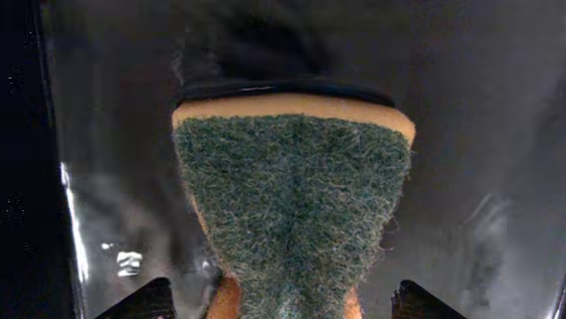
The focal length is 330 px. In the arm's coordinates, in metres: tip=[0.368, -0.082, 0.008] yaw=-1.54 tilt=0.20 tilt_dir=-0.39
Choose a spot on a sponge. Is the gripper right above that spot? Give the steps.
Sponge: pixel (292, 221)
Spot straight below the gripper: (280, 296)
Gap right in the picture ≈ 0.003 m
Gap up in the picture ≈ 0.025 m
Picture right, in the arm's axes = (cos(yaw), sin(yaw)) = (cos(-1.54), sin(-1.54)) = (0.031, -1.000)
Picture up, in the arm's axes = (-sin(yaw), cos(yaw)) = (1.000, 0.031)
Move = gap right × picture right + gap up × picture up = 0.003 × (0.031, -1.000) + 0.025 × (1.000, 0.031) = (0.025, -0.002) m
New position = tip + move = (0.368, -0.082) + (0.025, -0.002) = (0.393, -0.084) m
Distance to move = √(0.025² + (-0.002)²) = 0.025 m
Lined up (within 0.02 m)? 0.025 ≥ 0.02, so no
